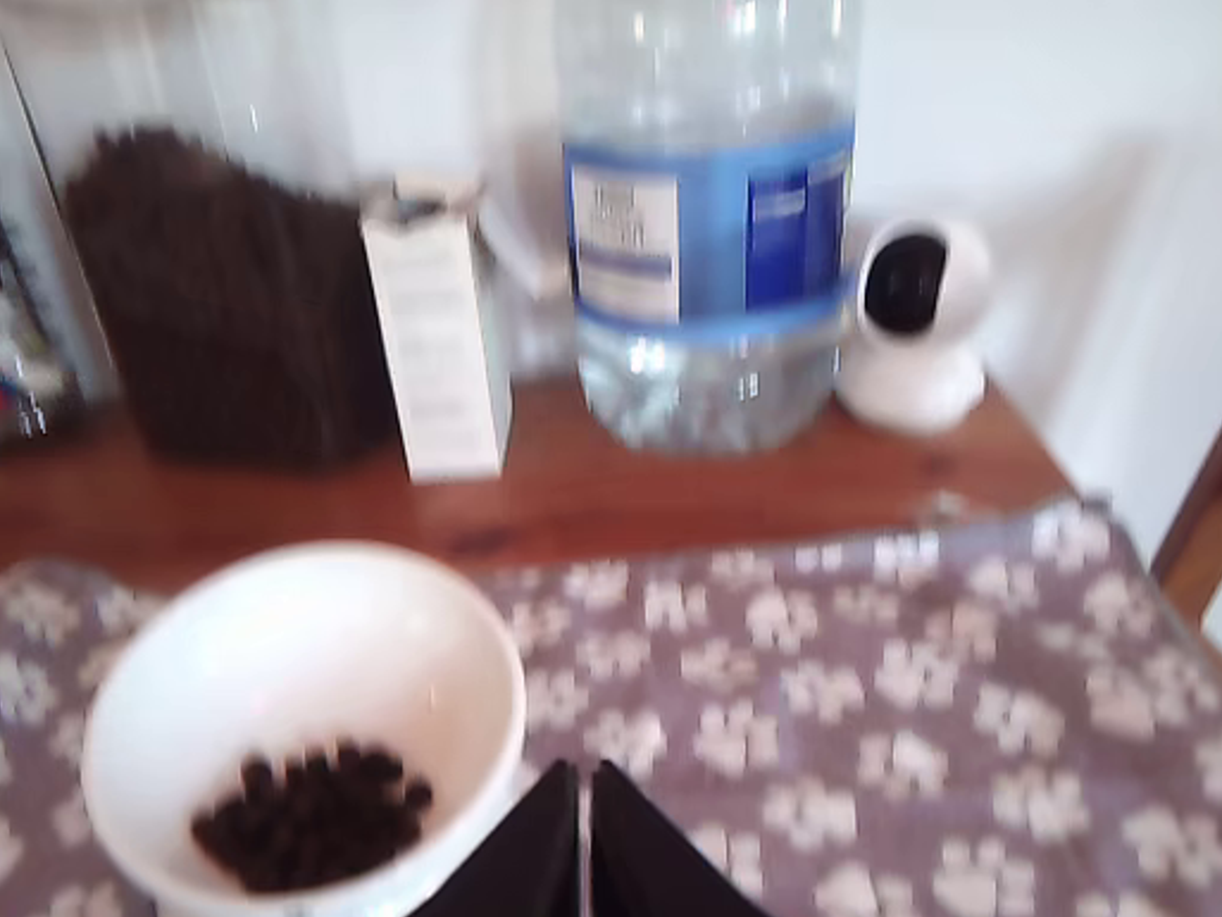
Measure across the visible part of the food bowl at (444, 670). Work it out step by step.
True span: about 12.9 cm
Edge pixels: (131, 880), (489, 603)
Apparent span = sqrt((489 - 131)^2 + (880 - 603)^2) = 453 px
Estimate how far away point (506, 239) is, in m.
0.551
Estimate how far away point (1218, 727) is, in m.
0.379
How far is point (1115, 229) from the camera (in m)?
0.665
